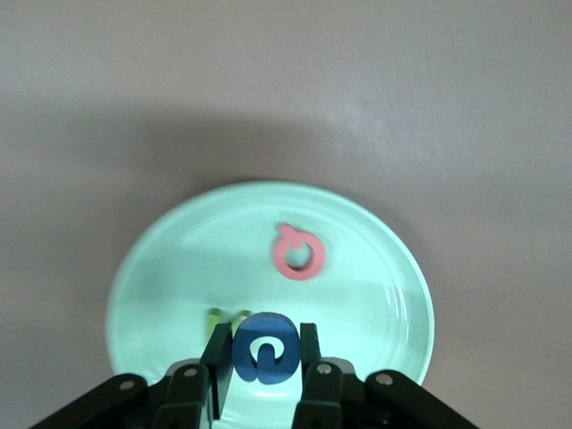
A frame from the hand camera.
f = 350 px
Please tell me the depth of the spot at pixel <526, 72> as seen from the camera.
7.8 inches
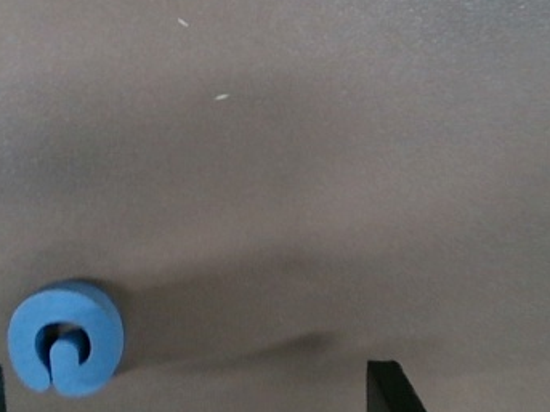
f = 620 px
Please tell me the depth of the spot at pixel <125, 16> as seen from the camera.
6.1 inches
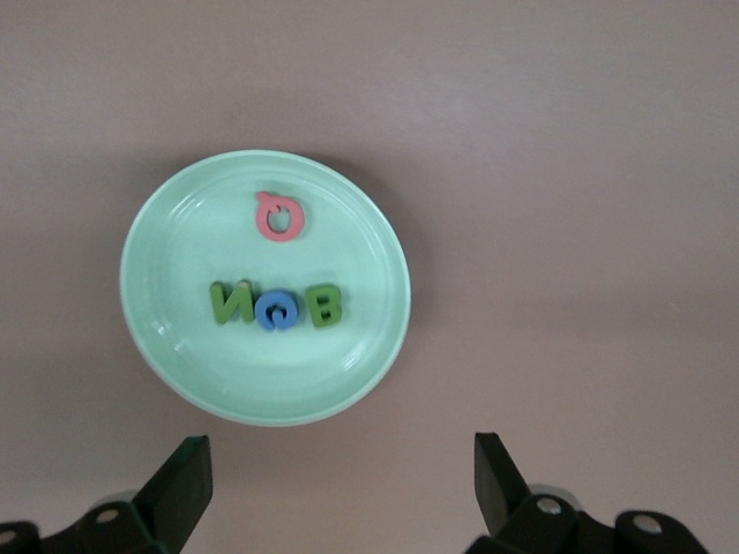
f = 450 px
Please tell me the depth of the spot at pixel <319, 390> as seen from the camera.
13.3 inches
